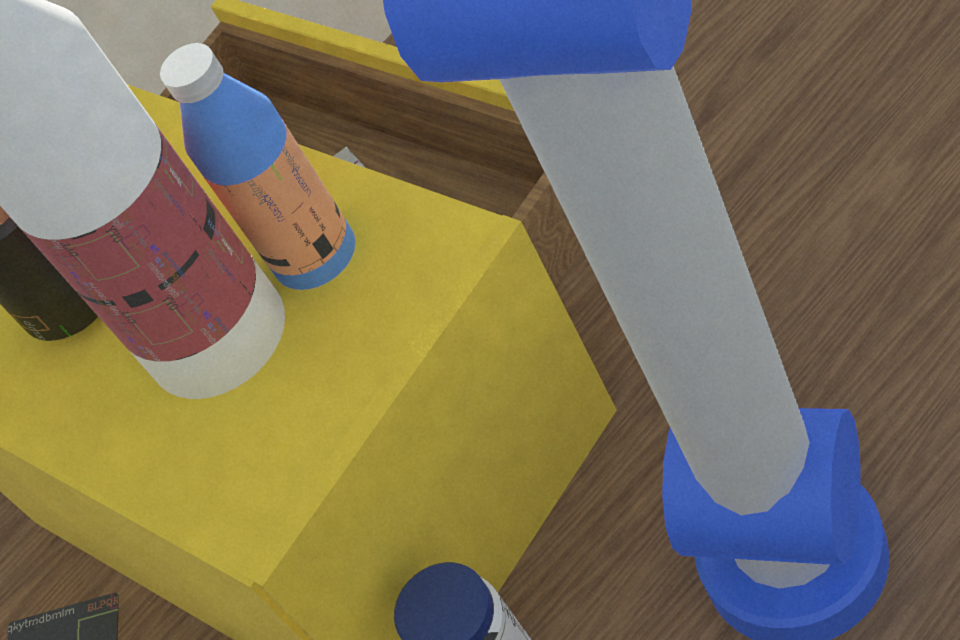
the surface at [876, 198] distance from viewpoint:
116.4 cm
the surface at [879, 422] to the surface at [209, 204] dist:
44.0 cm
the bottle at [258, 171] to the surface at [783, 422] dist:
30.8 cm
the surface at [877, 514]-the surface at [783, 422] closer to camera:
The surface at [783, 422]
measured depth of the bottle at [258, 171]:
92.0 cm
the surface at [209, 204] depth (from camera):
92.3 cm
